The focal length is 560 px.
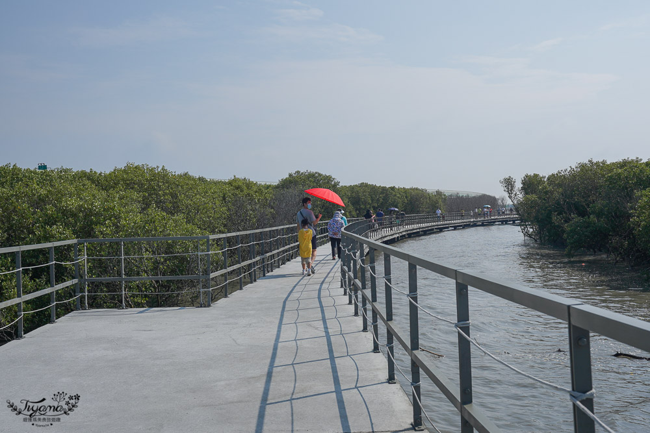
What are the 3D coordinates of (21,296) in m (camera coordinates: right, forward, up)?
(-3.95, 7.31, -1.04)

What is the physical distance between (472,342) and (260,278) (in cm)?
1185

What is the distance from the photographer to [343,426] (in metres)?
3.91

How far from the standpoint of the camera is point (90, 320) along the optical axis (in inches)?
325

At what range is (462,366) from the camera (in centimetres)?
276

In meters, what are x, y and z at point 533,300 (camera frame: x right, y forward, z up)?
(0.72, 1.93, -0.29)

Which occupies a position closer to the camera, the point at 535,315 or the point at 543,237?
the point at 535,315

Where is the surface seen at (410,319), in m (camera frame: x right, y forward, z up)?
(0.59, 3.86, -0.71)

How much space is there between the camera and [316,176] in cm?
7375

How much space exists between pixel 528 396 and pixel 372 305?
3.93m

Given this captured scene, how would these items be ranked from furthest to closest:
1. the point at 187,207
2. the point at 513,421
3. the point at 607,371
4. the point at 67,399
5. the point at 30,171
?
the point at 30,171 > the point at 187,207 > the point at 607,371 > the point at 513,421 > the point at 67,399

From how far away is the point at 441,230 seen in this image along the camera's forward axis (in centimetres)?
6297

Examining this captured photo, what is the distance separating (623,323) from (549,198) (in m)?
38.7

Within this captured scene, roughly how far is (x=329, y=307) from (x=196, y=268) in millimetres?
7982

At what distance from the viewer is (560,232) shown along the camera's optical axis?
36.3m

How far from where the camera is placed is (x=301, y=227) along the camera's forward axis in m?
13.6

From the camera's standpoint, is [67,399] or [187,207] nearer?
[67,399]

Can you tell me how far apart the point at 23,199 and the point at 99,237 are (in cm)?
416

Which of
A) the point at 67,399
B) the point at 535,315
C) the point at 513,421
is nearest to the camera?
the point at 67,399

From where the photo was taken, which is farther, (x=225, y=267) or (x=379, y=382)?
(x=225, y=267)

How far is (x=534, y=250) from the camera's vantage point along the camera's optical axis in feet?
119

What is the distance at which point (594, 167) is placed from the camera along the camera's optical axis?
32.9 metres

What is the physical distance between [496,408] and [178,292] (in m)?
7.01
